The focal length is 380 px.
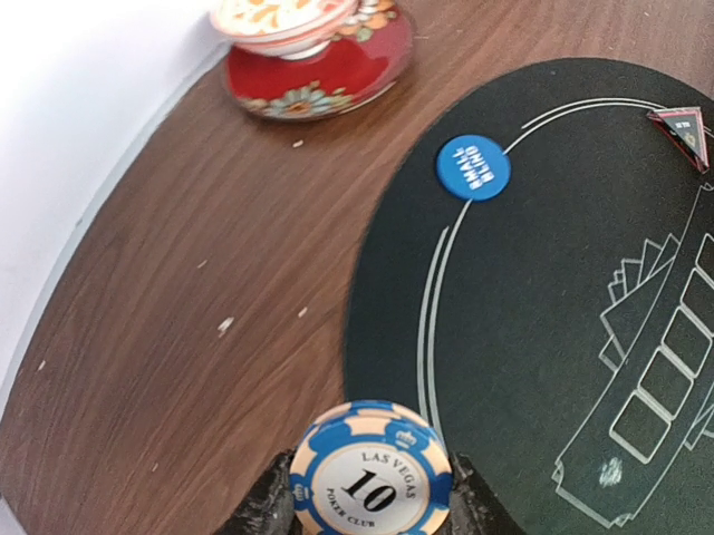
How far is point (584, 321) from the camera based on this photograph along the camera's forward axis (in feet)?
0.696

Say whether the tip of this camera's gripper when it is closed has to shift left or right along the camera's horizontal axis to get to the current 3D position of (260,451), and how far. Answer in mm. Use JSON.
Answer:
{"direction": "left", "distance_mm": 71}

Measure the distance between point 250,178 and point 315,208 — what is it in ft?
0.189

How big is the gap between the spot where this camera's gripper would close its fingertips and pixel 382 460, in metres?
0.017

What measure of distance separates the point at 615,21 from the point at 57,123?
517 mm

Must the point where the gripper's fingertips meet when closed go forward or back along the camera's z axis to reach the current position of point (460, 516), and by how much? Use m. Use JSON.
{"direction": "back", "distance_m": 0.019}

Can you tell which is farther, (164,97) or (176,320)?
(164,97)

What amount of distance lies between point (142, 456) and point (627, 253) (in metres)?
0.381

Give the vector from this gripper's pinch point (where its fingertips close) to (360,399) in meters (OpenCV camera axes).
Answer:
(-0.005, 0.020, 0.126)

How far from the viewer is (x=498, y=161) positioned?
23.5cm

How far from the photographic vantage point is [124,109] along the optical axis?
10.39 inches

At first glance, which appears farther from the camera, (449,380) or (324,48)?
(324,48)

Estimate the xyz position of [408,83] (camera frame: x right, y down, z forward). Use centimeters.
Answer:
(3.2, -15.1, 26.2)

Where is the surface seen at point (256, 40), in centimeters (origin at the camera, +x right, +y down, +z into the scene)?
(-7.6, -16.2, 21.3)

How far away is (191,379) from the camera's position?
0.771 ft

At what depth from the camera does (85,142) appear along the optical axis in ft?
0.812

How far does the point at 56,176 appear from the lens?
0.784ft

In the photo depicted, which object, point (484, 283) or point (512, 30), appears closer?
point (484, 283)

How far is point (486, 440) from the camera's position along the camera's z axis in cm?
20.6

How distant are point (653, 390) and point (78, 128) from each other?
1.582 ft

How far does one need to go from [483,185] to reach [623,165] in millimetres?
118

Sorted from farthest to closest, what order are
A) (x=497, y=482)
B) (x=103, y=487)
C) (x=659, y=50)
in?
(x=659, y=50) → (x=103, y=487) → (x=497, y=482)

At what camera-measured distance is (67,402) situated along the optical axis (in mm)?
242

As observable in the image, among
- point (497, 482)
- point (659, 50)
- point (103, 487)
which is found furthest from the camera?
point (659, 50)

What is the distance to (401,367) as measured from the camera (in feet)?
0.722

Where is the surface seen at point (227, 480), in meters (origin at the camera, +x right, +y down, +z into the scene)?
(-0.095, 0.137, 0.219)

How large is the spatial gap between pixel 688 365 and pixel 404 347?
0.210 metres
